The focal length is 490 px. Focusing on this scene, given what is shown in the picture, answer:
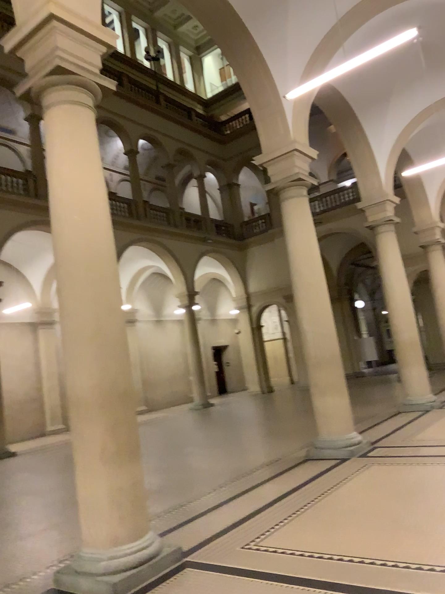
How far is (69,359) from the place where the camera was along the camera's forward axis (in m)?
3.97

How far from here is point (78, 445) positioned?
387 centimetres

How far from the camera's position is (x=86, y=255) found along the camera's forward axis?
160 inches

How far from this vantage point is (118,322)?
4109mm

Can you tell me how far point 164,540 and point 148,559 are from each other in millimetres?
487

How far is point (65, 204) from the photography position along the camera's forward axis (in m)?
4.16

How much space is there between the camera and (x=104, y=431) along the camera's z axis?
12.6ft

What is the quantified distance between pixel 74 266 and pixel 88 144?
1104 mm

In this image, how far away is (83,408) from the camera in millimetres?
3891

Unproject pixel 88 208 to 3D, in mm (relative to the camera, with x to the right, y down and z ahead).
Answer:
(-1123, -688, 4160)

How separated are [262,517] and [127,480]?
4.85 feet

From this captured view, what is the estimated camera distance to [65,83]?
14.3 feet

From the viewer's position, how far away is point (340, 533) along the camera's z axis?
3.96m

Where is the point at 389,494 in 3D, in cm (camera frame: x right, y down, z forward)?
(162, 196, 475)

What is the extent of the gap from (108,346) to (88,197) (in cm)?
127

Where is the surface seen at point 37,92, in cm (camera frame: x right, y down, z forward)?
(-164, -176, 440)

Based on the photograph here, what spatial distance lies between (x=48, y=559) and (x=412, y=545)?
9.85 feet
